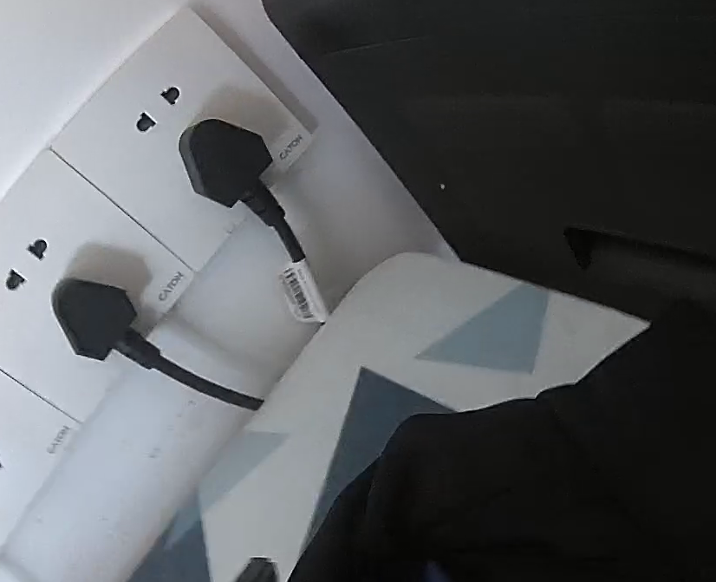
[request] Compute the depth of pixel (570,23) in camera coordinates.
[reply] About 14.6 cm
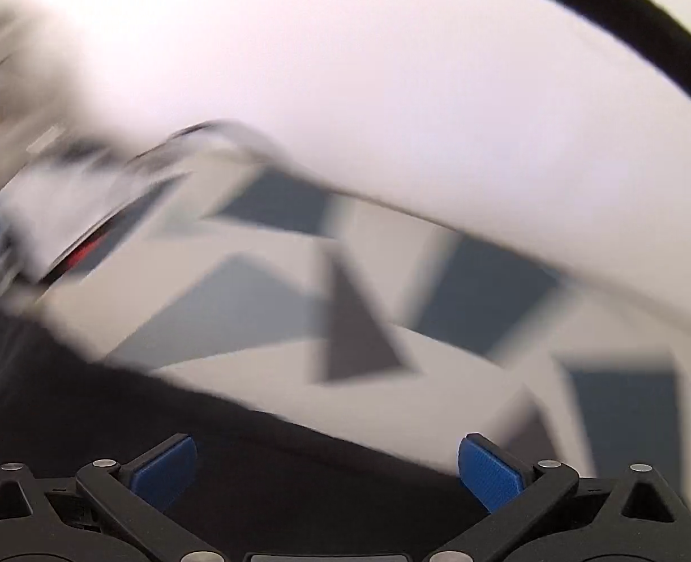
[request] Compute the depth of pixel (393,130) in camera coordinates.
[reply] About 29.1 cm
